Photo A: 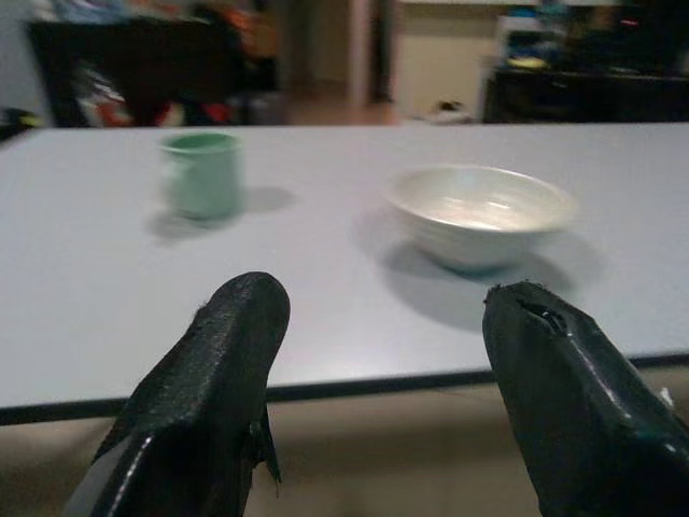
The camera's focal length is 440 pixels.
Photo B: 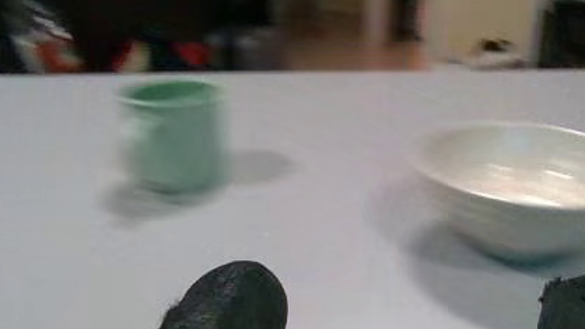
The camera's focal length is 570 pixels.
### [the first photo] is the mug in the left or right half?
Left

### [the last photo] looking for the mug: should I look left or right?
Left

